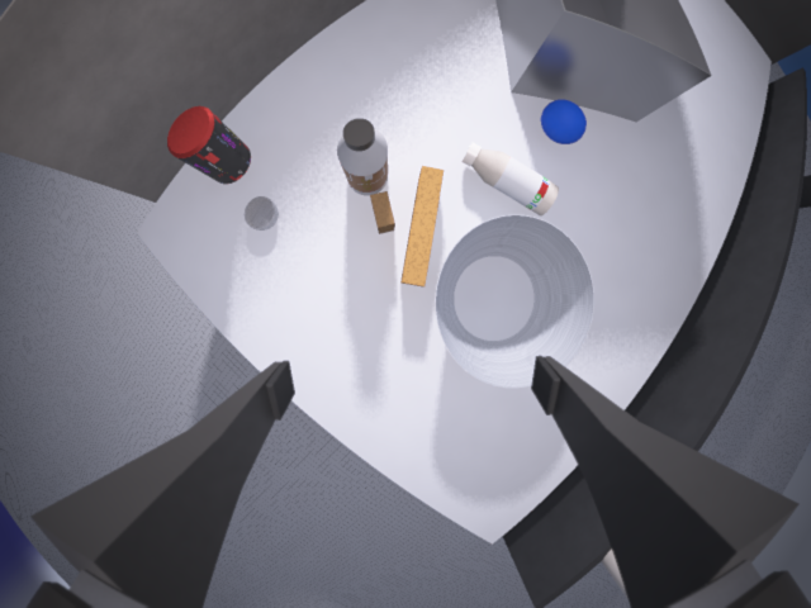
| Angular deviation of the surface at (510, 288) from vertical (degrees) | 90 degrees |
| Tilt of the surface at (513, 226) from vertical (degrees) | 19 degrees |
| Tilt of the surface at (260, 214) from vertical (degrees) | 90 degrees |
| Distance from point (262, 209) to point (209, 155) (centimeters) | 11.1 cm |
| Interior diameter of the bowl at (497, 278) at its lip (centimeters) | 18.3 cm |
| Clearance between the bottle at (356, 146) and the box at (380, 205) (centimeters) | 1.3 cm |
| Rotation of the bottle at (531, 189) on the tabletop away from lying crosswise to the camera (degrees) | 28 degrees |
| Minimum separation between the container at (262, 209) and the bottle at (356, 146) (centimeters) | 9.9 cm |
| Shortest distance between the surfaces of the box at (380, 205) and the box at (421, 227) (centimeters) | 1.8 cm |
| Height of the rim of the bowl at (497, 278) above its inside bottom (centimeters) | 9.2 cm |
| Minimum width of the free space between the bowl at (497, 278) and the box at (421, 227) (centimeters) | 2.1 cm |
